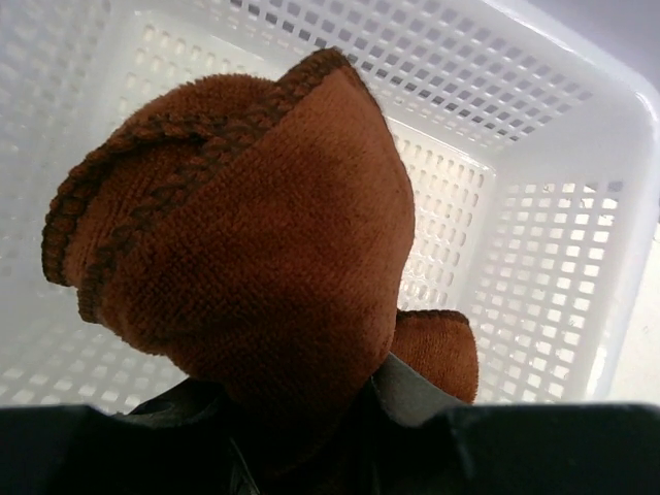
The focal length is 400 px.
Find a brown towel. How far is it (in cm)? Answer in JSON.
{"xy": [234, 232], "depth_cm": 7.4}
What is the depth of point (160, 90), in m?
0.245
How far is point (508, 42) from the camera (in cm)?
20.6
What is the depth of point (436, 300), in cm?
30.0
